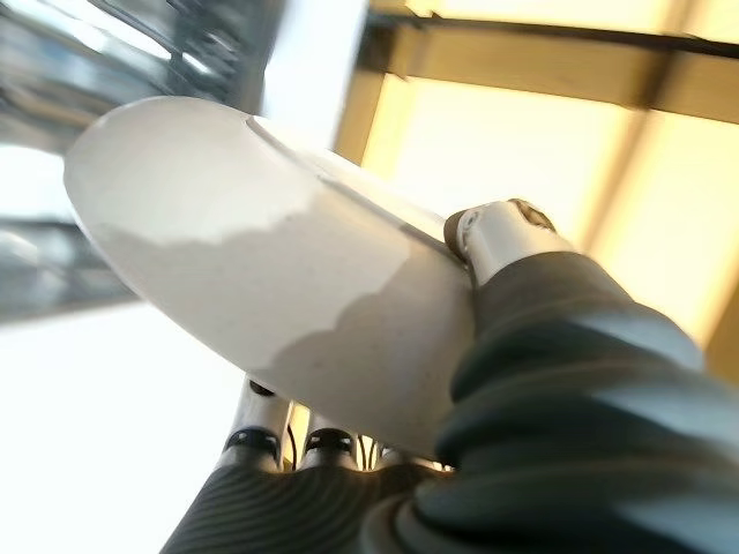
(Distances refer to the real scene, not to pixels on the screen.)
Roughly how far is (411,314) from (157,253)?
0.06 metres

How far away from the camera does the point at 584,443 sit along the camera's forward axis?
4.3cm

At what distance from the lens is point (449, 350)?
8.3 centimetres

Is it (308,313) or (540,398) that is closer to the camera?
(540,398)

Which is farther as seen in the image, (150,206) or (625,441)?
(150,206)

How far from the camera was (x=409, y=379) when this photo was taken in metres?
0.08

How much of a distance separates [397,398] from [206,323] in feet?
0.15

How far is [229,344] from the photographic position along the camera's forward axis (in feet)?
0.25

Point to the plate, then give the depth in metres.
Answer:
[266,253], 0.081 metres

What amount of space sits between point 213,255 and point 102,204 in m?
0.03

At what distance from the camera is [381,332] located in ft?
0.26

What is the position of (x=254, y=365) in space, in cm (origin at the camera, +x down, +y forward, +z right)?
(1.9, 7.7, -2.3)

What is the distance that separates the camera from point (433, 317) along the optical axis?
0.272ft

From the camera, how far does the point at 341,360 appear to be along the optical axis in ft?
0.26

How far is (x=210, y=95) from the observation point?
0.26m

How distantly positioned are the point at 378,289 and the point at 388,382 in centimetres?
2.1

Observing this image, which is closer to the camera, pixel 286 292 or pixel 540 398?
pixel 540 398

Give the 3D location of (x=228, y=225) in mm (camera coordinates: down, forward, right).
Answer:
(-13, 82, -31)
